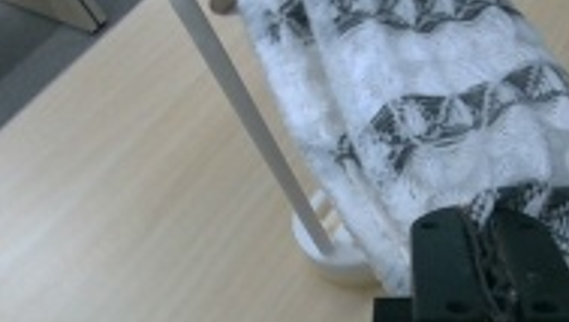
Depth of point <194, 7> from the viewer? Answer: around 8.2in
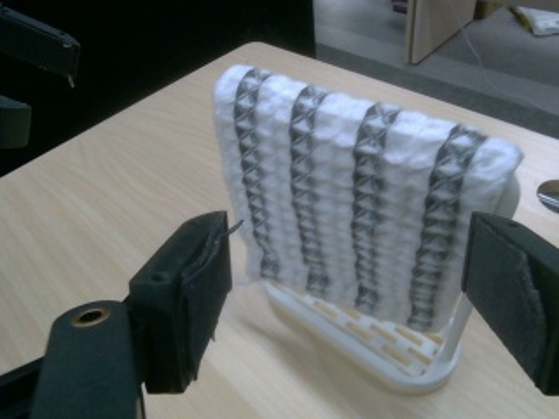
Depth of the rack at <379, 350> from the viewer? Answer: around 10.4in
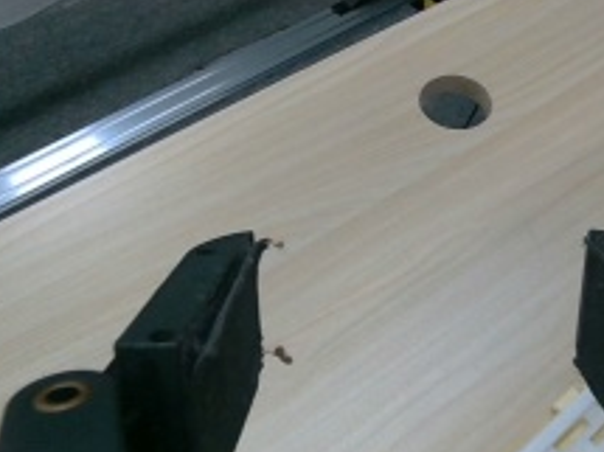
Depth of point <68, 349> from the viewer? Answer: around 12.9in
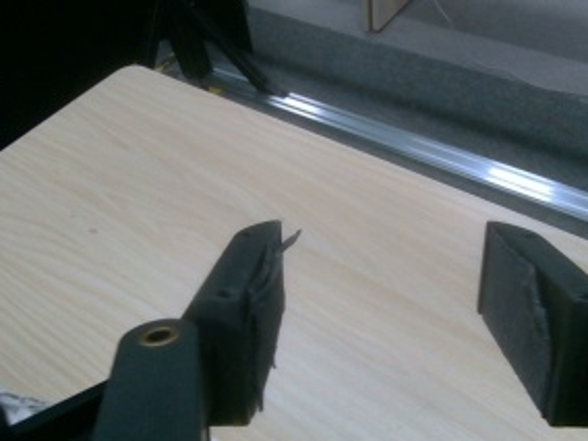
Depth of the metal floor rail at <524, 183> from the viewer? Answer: around 43.7in
